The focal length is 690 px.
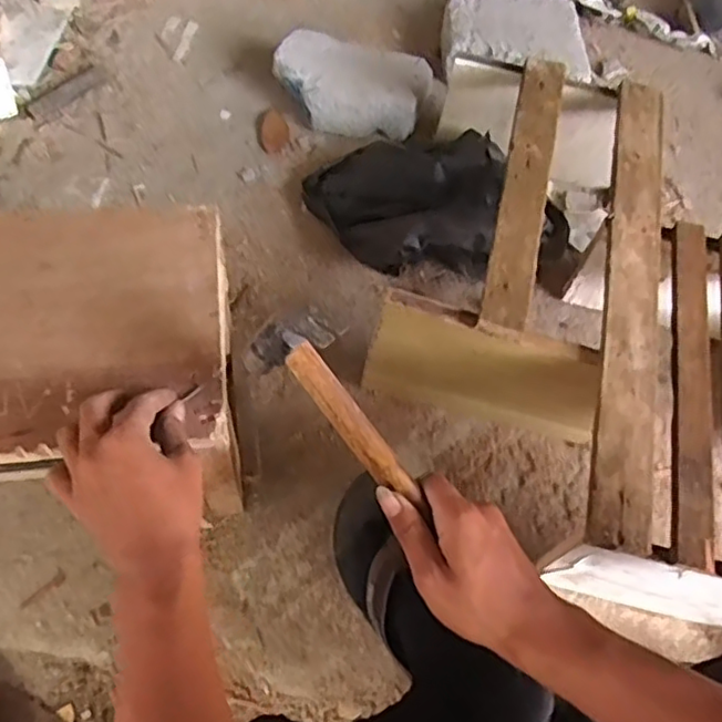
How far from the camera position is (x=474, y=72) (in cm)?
82.6

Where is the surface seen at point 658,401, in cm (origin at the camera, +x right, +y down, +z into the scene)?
(26.6, 3.6, 61.6)

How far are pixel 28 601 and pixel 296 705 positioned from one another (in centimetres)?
27.1

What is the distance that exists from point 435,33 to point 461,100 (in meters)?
0.282

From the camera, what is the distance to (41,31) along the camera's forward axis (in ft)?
3.197

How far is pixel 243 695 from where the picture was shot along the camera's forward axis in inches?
25.43

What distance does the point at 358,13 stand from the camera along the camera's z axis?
42.91 inches

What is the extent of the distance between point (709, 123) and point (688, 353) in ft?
1.823

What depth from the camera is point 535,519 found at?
729 mm

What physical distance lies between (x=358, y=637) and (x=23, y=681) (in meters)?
0.313

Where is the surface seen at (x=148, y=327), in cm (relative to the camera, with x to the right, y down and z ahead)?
(-17.0, -2.7, 55.2)

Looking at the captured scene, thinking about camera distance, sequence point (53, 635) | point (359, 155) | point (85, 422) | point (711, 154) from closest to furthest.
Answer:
point (85, 422) < point (53, 635) < point (359, 155) < point (711, 154)

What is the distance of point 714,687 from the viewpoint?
369 millimetres

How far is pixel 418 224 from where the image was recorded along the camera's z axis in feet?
2.490

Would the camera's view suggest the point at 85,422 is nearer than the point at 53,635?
Yes

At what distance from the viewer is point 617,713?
38.1cm

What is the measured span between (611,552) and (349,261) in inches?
17.94

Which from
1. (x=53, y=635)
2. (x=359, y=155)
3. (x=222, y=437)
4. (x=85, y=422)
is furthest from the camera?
(x=359, y=155)

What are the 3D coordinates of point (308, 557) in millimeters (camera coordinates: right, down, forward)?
(-52, 196, 685)

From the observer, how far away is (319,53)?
90.3 cm

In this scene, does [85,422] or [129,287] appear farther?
[129,287]

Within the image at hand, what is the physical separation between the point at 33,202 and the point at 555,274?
2.164ft

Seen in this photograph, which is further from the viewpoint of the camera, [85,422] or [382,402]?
[382,402]
